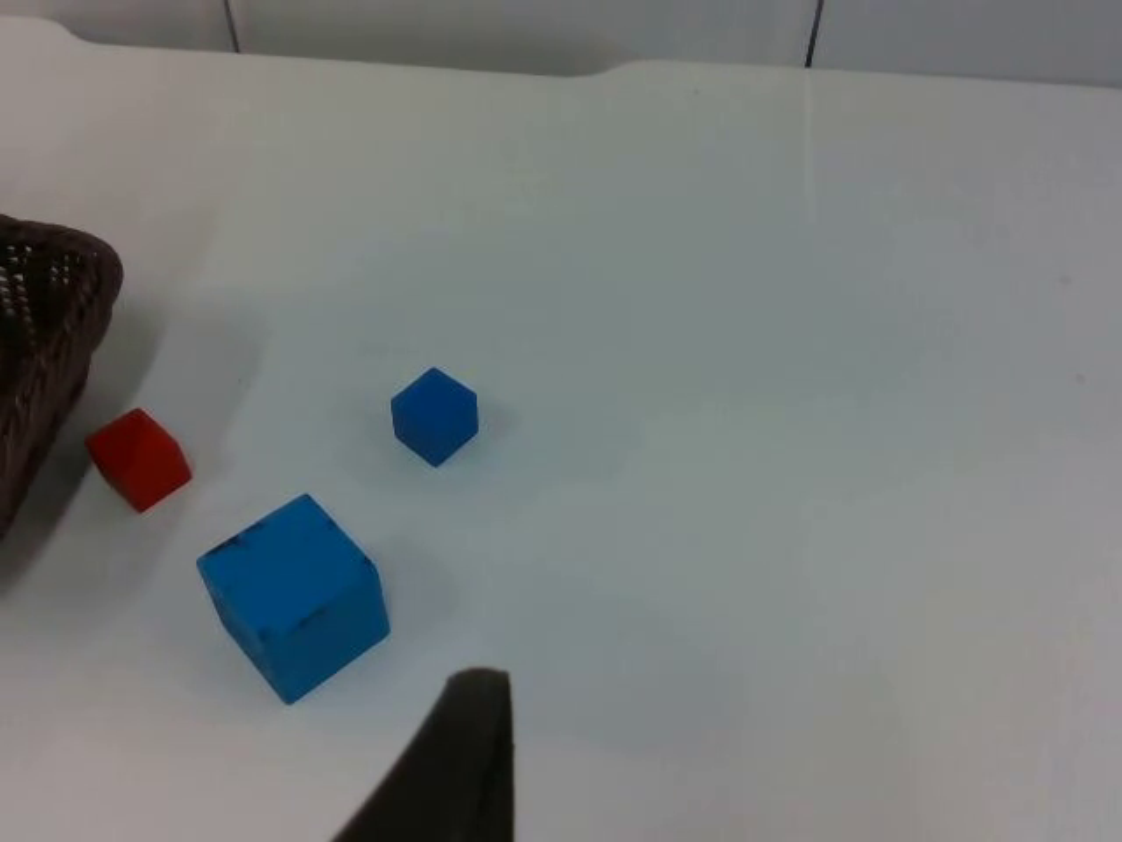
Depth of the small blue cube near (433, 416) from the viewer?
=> It's roughly 48.2cm from the lens.
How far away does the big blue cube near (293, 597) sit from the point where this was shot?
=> That's 39.4cm.
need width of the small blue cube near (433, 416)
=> Approximately 4.2cm.
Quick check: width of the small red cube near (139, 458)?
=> 3.4cm
